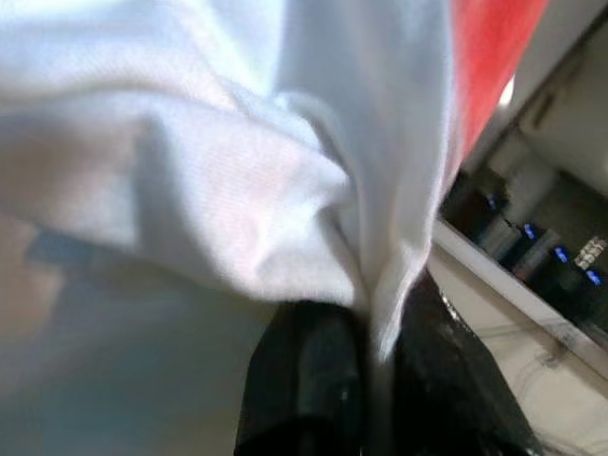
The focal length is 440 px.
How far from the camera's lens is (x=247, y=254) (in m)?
0.07

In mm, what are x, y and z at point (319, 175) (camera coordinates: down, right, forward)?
(-9, 3, 74)

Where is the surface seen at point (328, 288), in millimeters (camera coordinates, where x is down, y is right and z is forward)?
(9, 4, 66)

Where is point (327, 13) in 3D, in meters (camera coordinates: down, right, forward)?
(-0.042, 0.005, 0.086)

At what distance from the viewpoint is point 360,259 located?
0.07 metres

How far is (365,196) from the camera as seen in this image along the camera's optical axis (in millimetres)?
76

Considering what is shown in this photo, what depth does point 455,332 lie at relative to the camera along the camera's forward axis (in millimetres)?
62

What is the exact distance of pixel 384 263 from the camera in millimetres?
70

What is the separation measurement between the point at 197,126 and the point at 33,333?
0.199 ft

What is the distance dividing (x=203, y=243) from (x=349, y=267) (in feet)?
0.08

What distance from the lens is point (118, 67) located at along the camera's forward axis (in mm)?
62

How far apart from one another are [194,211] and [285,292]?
1.8 cm

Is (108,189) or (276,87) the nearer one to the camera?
(108,189)

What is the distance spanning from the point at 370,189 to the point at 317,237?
0.043 feet

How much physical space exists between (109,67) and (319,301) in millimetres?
45

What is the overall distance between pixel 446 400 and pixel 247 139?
46 mm

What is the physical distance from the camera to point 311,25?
0.286 feet

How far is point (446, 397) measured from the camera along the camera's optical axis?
5.6 centimetres

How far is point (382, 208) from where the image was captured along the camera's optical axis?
0.07 meters
